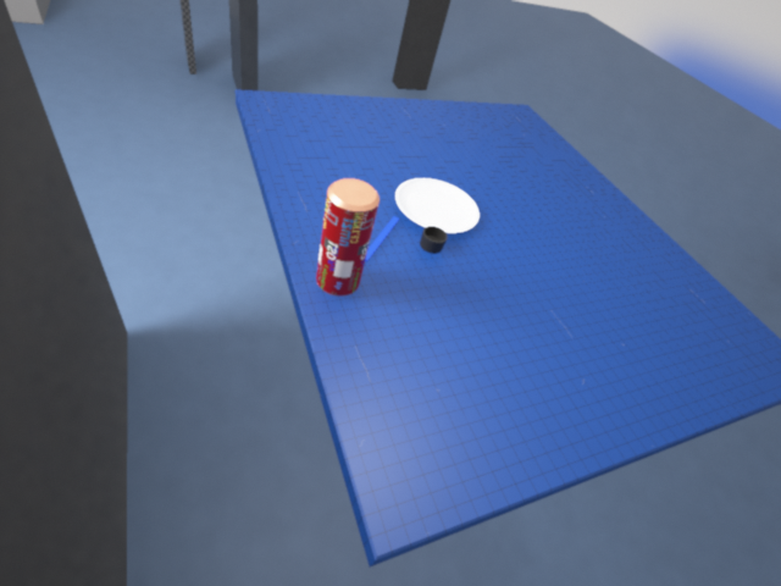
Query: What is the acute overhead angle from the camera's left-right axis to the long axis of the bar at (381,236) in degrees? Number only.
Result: 66
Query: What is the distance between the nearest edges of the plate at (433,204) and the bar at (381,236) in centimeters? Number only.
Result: 1.1
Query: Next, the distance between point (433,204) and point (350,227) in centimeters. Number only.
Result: 28.1
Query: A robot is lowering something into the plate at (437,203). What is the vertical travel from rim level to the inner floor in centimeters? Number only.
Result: 0.8
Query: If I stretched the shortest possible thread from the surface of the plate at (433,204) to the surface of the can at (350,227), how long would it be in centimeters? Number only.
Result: 14.0
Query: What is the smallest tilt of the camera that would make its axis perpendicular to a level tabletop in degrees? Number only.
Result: 44
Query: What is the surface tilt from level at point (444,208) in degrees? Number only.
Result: 0
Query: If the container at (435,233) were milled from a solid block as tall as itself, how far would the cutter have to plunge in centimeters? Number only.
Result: 1.7
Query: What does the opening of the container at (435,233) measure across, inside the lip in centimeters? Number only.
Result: 3.1
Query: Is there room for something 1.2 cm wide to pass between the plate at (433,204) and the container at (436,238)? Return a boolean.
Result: false
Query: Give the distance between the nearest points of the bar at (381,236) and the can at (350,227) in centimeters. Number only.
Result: 2.8
